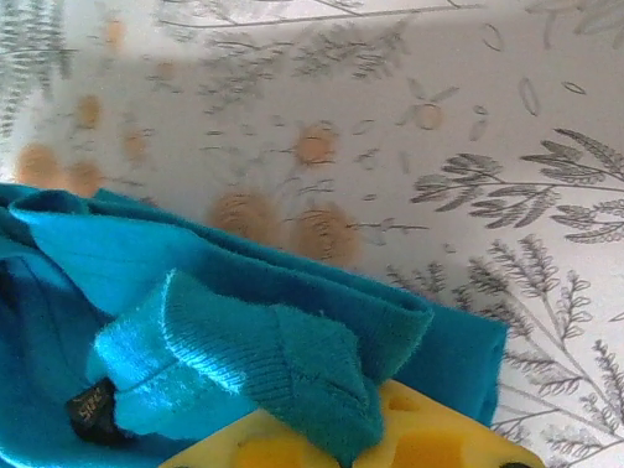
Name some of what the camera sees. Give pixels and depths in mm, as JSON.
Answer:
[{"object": "t-shirt", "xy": [263, 352], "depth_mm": 76}]

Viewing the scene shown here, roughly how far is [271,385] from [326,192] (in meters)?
0.130

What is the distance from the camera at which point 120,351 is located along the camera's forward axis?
0.102 metres

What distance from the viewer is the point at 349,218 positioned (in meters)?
0.192

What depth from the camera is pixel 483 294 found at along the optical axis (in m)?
0.169

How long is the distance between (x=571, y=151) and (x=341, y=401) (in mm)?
124

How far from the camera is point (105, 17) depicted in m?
0.251

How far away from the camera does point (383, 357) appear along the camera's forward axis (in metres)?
0.095

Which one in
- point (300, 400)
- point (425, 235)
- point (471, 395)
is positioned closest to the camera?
point (300, 400)

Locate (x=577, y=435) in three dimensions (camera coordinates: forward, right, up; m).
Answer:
(0.157, 0.089, -0.068)

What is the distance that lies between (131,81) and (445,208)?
170 millimetres

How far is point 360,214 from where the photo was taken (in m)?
0.189

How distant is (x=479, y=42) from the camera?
0.537 ft

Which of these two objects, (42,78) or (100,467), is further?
(42,78)

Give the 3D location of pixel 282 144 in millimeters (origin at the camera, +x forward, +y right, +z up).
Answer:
(205, -12, 38)

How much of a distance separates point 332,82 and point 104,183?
139 millimetres

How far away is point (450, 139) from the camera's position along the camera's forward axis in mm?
171

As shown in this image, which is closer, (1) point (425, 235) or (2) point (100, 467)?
(2) point (100, 467)
